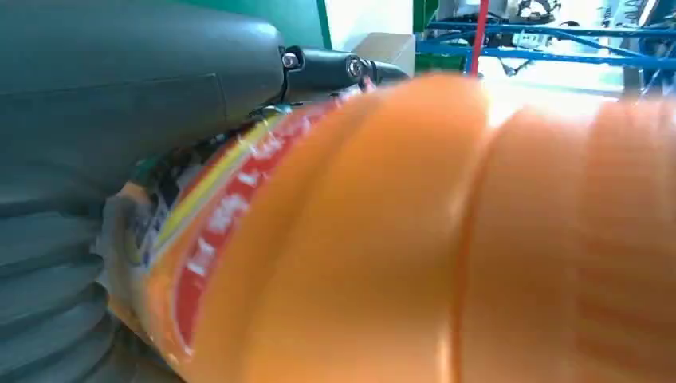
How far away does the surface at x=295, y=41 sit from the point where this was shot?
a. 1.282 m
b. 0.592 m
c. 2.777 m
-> b
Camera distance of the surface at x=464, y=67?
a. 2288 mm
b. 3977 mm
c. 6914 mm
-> a
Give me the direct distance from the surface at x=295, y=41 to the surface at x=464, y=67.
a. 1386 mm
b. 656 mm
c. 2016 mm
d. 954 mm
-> c
